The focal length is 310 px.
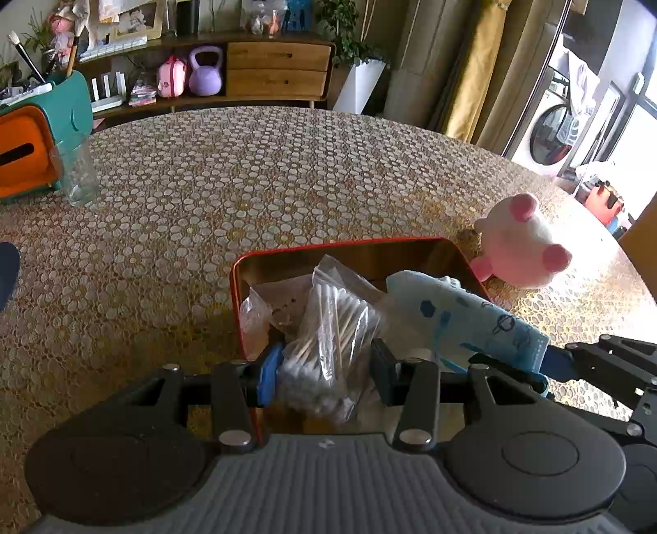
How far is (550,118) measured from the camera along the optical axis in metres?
1.291

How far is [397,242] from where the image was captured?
0.758ft

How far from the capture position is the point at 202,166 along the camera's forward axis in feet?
1.178

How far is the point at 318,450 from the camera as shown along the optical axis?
2.37 inches

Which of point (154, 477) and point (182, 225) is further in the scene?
point (182, 225)

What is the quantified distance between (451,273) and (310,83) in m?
1.464

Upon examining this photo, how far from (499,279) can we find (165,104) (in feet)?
5.205

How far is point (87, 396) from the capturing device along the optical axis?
0.168 m

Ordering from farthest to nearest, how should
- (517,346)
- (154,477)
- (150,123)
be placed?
(150,123)
(517,346)
(154,477)

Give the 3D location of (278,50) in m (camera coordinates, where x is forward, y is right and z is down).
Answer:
(1.157, -0.220, -1.047)

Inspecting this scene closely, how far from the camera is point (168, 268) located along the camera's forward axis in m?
0.255

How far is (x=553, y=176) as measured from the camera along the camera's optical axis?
5.569ft

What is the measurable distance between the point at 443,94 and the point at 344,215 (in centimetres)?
148.1

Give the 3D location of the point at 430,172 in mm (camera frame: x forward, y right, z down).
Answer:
(442, 165, -157)

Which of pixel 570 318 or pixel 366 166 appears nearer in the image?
pixel 570 318

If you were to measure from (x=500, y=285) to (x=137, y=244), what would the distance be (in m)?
0.394

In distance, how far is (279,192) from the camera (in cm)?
34.5
